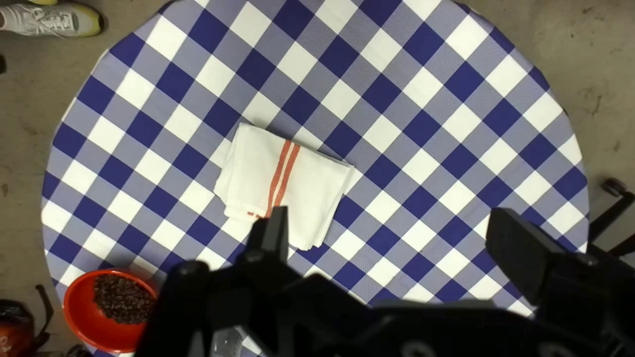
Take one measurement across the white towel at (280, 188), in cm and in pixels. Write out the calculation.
True span ≈ 19.1 cm
Edges: (223, 165), (335, 211)
Span in the image = √((335 − 223)² + (211 − 165)²) = 121 px
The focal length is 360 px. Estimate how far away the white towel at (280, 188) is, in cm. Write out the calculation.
Depth = focal length × true span / span in the image = 360 × 19.1 / 121 = 56.8 cm
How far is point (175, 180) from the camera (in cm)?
58.1
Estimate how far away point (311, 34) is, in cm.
50.8
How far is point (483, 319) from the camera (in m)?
0.093
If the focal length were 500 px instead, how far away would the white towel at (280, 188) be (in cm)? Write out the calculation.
Depth = focal length × true span / span in the image = 500 × 19.1 / 121 = 78.9 cm
